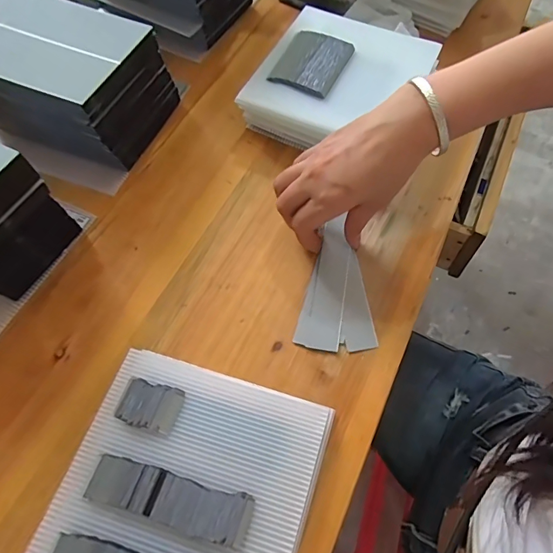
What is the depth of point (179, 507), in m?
0.271
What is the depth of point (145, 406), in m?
0.302
